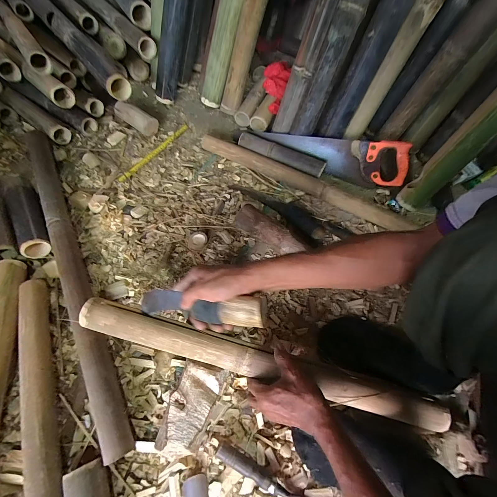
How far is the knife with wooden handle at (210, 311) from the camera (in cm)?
39.3
